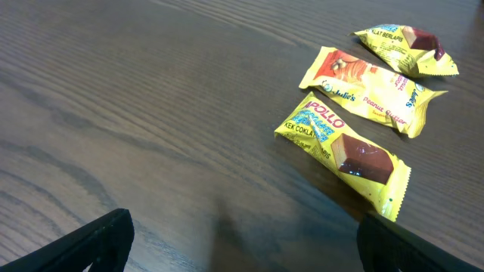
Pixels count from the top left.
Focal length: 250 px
does the gripper need to shift left to line up with the yellow Apollo packet near [365, 165]
A: Yes
B: No
B

How far does the TCP still need to travel forward to reach the level of the yellow Apollo packet near [365, 165]?
A: 1.8 inches
B: 3.3 inches
B

